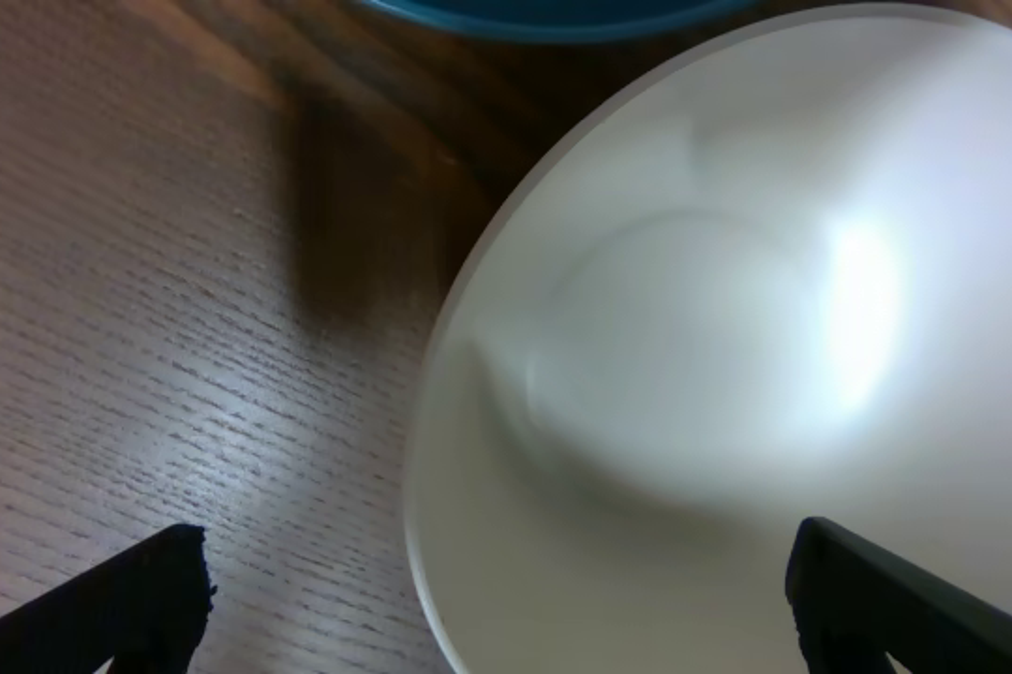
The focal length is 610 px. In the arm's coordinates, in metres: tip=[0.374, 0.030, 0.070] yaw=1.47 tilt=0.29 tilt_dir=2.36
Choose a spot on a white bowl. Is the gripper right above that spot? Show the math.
White bowl: pixel (758, 336)
Where the gripper would land: (452, 462)
Error right in the picture ≈ 0.100 m
Error up in the picture ≈ 0.013 m
Picture right, in the arm's axes = (cos(yaw), sin(yaw)) = (cos(1.47), sin(1.47)) = (0.101, 0.995)
Picture up, in the arm's axes = (-sin(yaw), cos(yaw)) = (-0.995, 0.101)
Move = error right · picture right + error up · picture up = 0.100 · (0.101, 0.995) + 0.013 · (-0.995, 0.101) = (-0.003, 0.101) m
Goal = tip + move = (0.374, 0.030) + (-0.003, 0.101) = (0.371, 0.131) m
Distance to move = √((-0.003)² + 0.101²) = 0.101 m
Lined up (within 0.02 m)? 0.101 ≥ 0.02, so no
